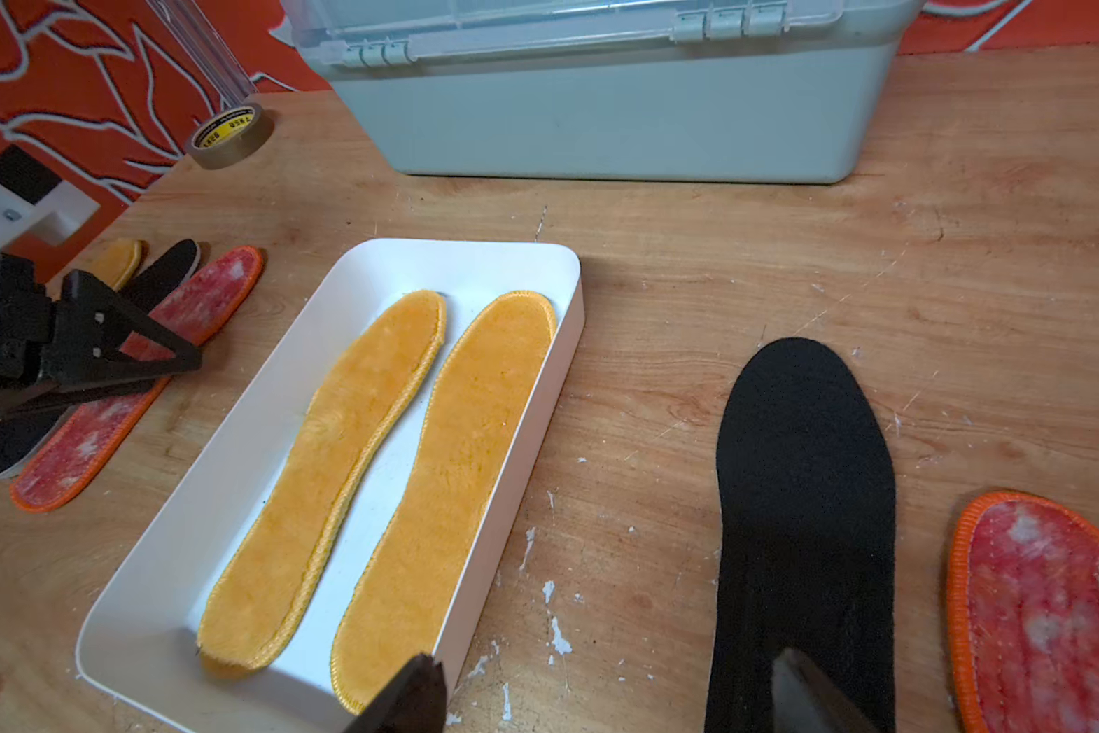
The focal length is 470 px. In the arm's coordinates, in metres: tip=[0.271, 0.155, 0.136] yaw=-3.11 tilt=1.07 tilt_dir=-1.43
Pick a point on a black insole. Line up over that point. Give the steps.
Black insole: at (803, 456)
Spot straight below the gripper: (665, 717)
Offset right in the image ≈ 0.076 m
Offset up in the image ≈ 0.103 m
Image right, in the arm's axes = (cos(yaw), sin(yaw)) = (cos(-3.11), sin(-3.11)) = (-1.000, -0.032)
Image up, in the arm's axes = (-sin(yaw), cos(yaw)) = (0.032, -1.000)
Move = offset right × image right + offset up × image up = 0.076 × (-1.000, -0.032) + 0.103 × (0.032, -1.000) = (-0.073, -0.105) m
New position = tip + move = (0.271, 0.155) + (-0.073, -0.105) = (0.198, 0.050) m
Distance to move = √((-0.073)² + (-0.105)²) = 0.128 m
Lined up before moving (within 0.02 m)? 0.128 ≥ 0.02, so no
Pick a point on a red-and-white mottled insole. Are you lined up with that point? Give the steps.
Red-and-white mottled insole: at (1083, 713)
Spot straight below the gripper: (665, 717)
Offset right in the image ≈ 0.150 m
Offset up in the image ≈ 0.000 m
Image right, in the arm's axes = (cos(yaw), sin(yaw)) = (cos(-3.11), sin(-3.11)) = (-1.000, -0.032)
Image up, in the arm's axes = (-sin(yaw), cos(yaw)) = (0.032, -1.000)
Move = offset right × image right + offset up × image up = 0.150 × (-1.000, -0.032) + 0.000 × (0.032, -1.000) = (-0.150, -0.005) m
New position = tip + move = (0.271, 0.155) + (-0.150, -0.005) = (0.121, 0.150) m
Distance to move = √((-0.150)² + (-0.005)²) = 0.150 m
Lined up (within 0.02 m)? 0.150 ≥ 0.02, so no
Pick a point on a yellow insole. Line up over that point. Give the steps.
Yellow insole: at (267, 584)
Spot straight below the gripper: (665, 717)
Offset right in the image ≈ -0.205 m
Offset up in the image ≈ 0.056 m
Image right, in the arm's axes = (cos(yaw), sin(yaw)) = (cos(-3.11), sin(-3.11)) = (-1.000, -0.032)
Image up, in the arm's axes = (-sin(yaw), cos(yaw)) = (0.032, -1.000)
Move = offset right × image right + offset up × image up = -0.205 × (-1.000, -0.032) + 0.056 × (0.032, -1.000) = (0.207, -0.049) m
New position = tip + move = (0.271, 0.155) + (0.207, -0.049) = (0.478, 0.106) m
Distance to move = √(0.207² + (-0.049)²) = 0.213 m
Lined up before moving (within 0.02 m)? 0.213 ≥ 0.02, so no
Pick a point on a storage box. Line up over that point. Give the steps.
Storage box: at (533, 89)
Spot straight below the gripper: (665, 717)
Offset right in the image ≈ -0.060 m
Offset up in the image ≈ 0.340 m
Image right, in the arm's axes = (cos(yaw), sin(yaw)) = (cos(-3.11), sin(-3.11)) = (-1.000, -0.032)
Image up, in the arm's axes = (-sin(yaw), cos(yaw)) = (0.032, -1.000)
Move = offset right × image right + offset up × image up = -0.060 × (-1.000, -0.032) + 0.340 × (0.032, -1.000) = (0.071, -0.338) m
New position = tip + move = (0.271, 0.155) + (0.071, -0.338) = (0.342, -0.183) m
Distance to move = √(0.071² + (-0.338)²) = 0.345 m
Lined up before moving (within 0.02 m)? 0.345 ≥ 0.02, so no
